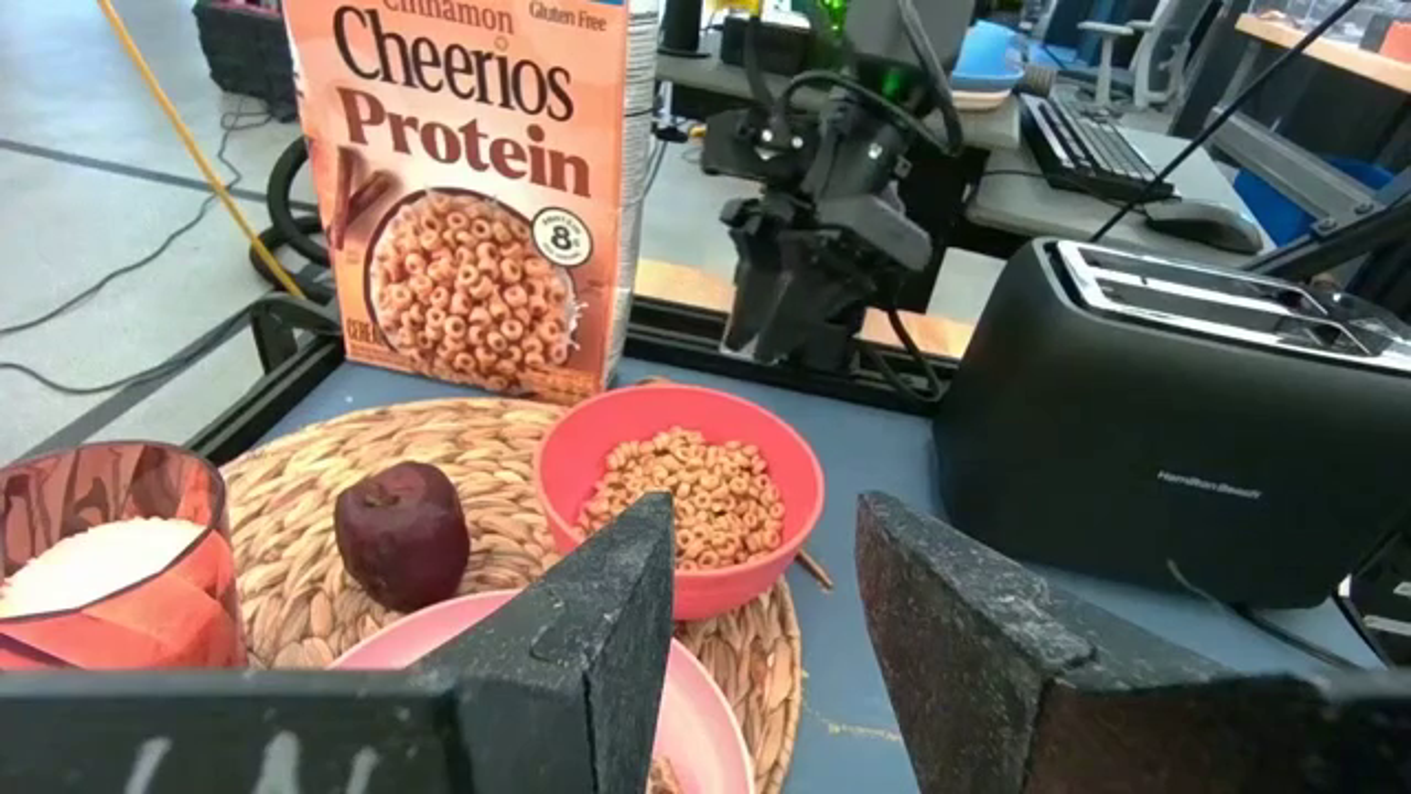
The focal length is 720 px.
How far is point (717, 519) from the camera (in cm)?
39.6
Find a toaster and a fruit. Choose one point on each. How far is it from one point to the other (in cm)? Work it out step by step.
Toaster: pixel (1173, 420), depth ≈ 37.7 cm
Fruit: pixel (400, 519), depth ≈ 32.6 cm
Offset in the image plane ≈ 39.2 cm
Depth offset = 37.7 - 32.6 = 5.1 cm
Total distance = sqrt(offset in the image plane^2 + depth offset^2) = sqrt(39.2^2 + 5.1^2) = 39.5 cm
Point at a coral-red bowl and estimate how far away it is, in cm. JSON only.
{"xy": [625, 415], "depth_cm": 42.4}
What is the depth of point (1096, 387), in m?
0.377
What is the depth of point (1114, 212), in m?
0.858
